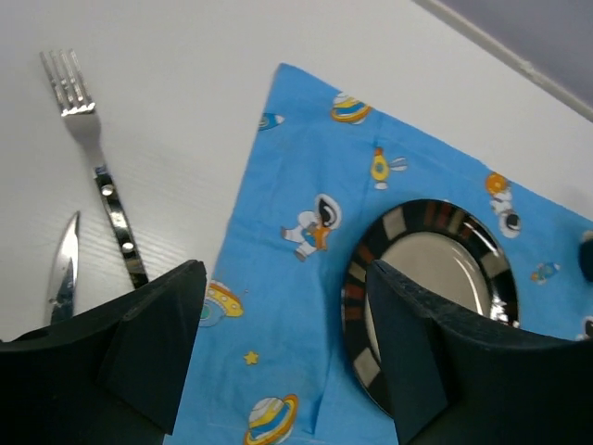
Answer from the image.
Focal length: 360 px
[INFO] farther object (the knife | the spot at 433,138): spot at 433,138
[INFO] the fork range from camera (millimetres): 287
